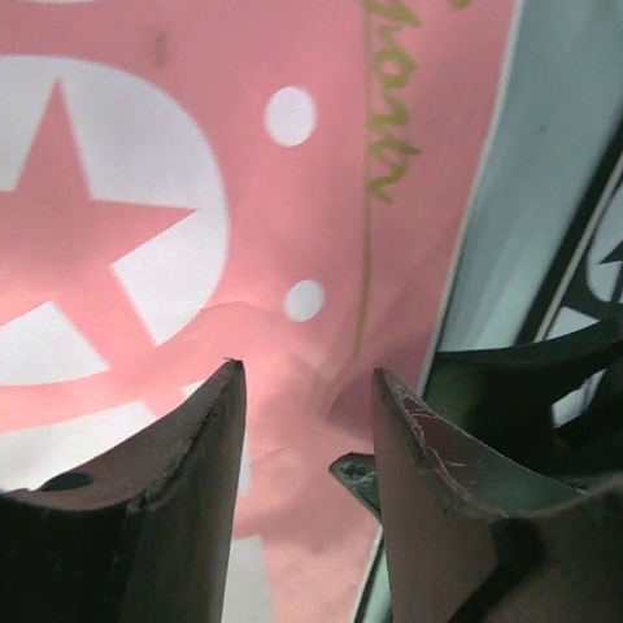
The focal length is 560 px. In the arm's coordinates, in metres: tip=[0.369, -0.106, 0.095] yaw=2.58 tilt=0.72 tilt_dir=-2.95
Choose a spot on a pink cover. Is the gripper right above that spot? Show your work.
Pink cover: pixel (110, 194)
Going straight down, the gripper lands at: (222, 311)
Gap right in the image ≈ -0.031 m
Gap up in the image ≈ 0.043 m
Image right, in the arm's axes = (cos(yaw), sin(yaw)) = (cos(2.58), sin(2.58)) = (-0.846, 0.533)
Image up, in the arm's axes = (-sin(yaw), cos(yaw)) = (-0.533, -0.846)
Move = gap right * image right + gap up * image up = -0.031 * (-0.846, 0.533) + 0.043 * (-0.533, -0.846) = (0.003, -0.053) m
Goal = tip + move = (0.369, -0.106) + (0.003, -0.053) = (0.372, -0.159) m
Length of the move = sqrt(0.003^2 + (-0.053)^2) = 0.053 m
Lined up (within 0.02 m)? 0.053 >= 0.02, so no
